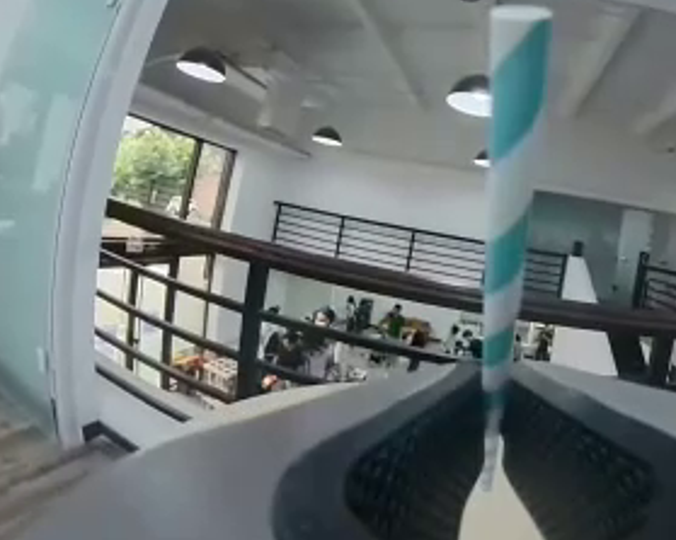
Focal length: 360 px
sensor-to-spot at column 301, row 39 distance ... 455 cm
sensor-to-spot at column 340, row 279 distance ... 118 cm
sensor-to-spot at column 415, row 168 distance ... 655 cm
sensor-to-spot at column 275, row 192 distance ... 751 cm
